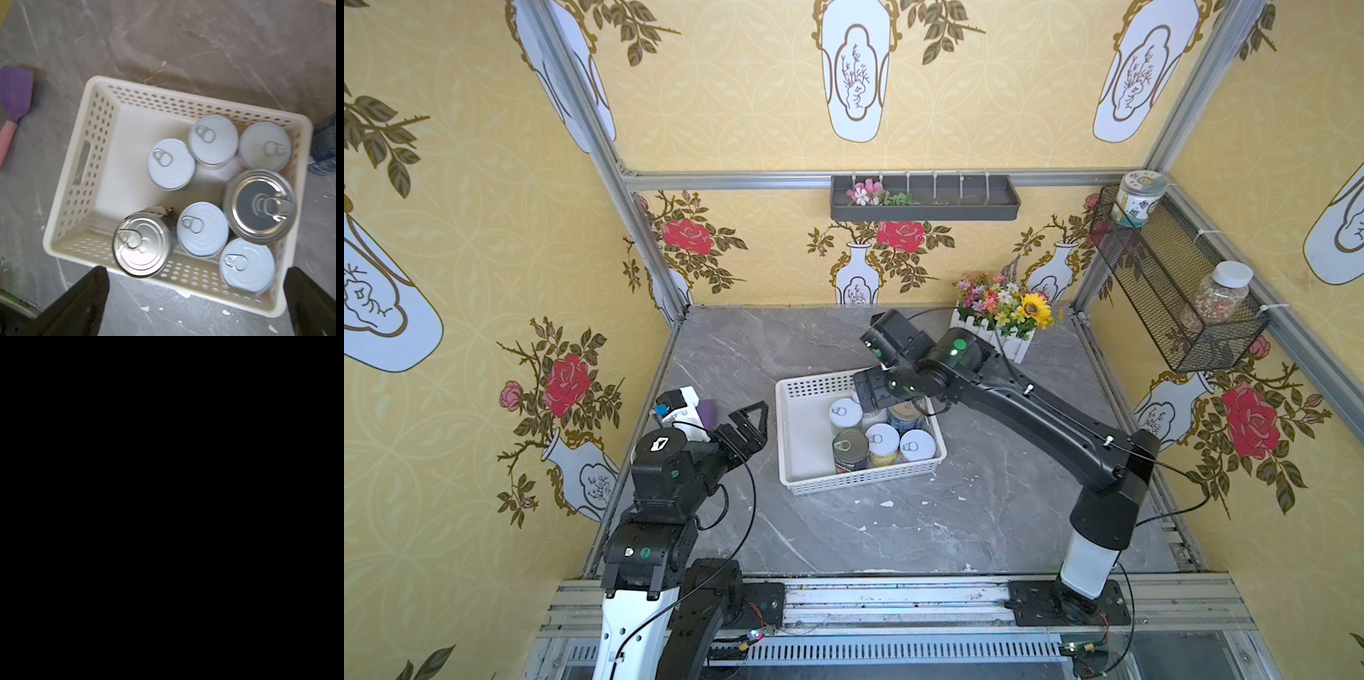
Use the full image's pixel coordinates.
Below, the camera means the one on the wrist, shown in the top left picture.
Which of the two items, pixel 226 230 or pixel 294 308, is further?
pixel 226 230

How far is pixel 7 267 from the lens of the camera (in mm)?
396

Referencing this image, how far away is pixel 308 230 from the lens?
0.969 feet

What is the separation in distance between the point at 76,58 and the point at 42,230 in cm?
32.9

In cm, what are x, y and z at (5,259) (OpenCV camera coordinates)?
(-30.2, 16.1, 39.9)

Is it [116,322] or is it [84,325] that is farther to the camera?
[116,322]

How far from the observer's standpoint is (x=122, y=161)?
37.8 centimetres

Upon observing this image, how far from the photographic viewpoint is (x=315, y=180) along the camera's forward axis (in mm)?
302

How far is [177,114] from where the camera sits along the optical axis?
1.137 feet

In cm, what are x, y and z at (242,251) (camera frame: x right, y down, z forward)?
(10.6, 10.8, 25.2)

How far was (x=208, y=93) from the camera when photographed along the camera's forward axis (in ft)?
1.178

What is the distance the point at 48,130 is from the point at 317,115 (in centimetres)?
52.2

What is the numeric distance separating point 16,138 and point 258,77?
0.495m

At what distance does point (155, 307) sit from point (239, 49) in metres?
0.474

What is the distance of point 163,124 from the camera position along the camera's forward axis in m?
0.368

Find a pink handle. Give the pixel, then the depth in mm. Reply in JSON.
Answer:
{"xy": [1, 146], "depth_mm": 407}

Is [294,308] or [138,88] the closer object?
[294,308]

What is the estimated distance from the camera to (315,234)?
293mm
